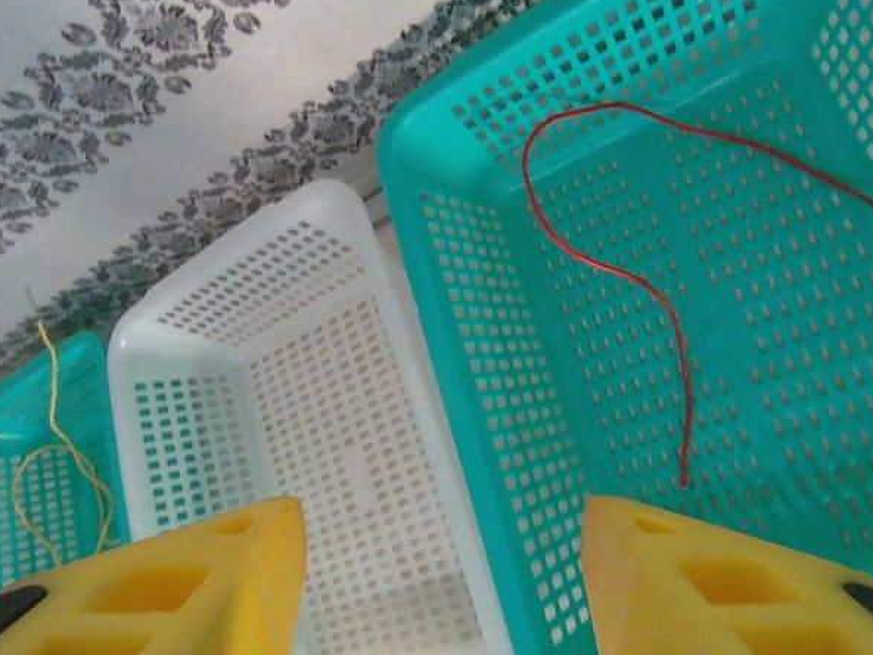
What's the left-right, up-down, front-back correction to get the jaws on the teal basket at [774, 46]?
0.190 m right, 0.064 m up, 0.287 m forward
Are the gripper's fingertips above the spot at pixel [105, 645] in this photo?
yes
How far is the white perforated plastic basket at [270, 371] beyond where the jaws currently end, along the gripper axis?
0.357 m
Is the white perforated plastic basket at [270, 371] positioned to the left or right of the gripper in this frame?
left
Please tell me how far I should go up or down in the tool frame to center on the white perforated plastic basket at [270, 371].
0.194 m down
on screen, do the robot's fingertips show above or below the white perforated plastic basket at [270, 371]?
below
